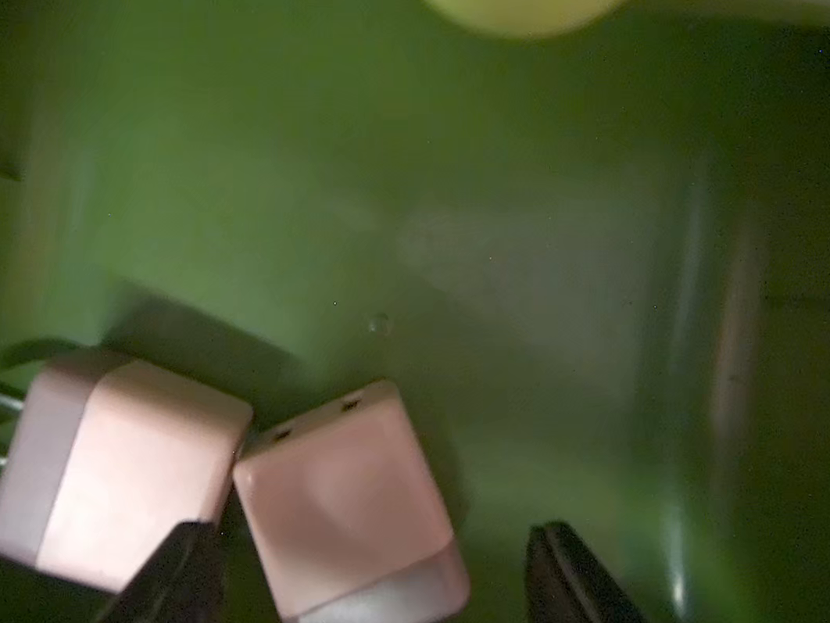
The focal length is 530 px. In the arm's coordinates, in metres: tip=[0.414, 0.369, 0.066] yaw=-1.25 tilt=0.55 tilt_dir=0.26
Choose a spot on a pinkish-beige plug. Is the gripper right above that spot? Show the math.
Pinkish-beige plug: pixel (346, 502)
Where the gripper would land: (387, 519)
Error right in the picture ≈ -0.009 m
Error up in the picture ≈ 0.003 m
Picture right, in the arm's axes = (cos(yaw), sin(yaw)) = (cos(-1.25), sin(-1.25)) = (0.315, -0.949)
Picture up, in the arm's axes = (-sin(yaw), cos(yaw)) = (0.949, 0.315)
Move = error right × picture right + error up × picture up = -0.009 × (0.315, -0.949) + 0.003 × (0.949, 0.315) = (0.000, 0.009) m
New position = tip + move = (0.414, 0.369) + (0.000, 0.009) = (0.414, 0.378) m
Length of the move = √(0.000² + 0.009²) = 0.009 m
Lined up (within 0.02 m)? 0.009 < 0.02, so yes
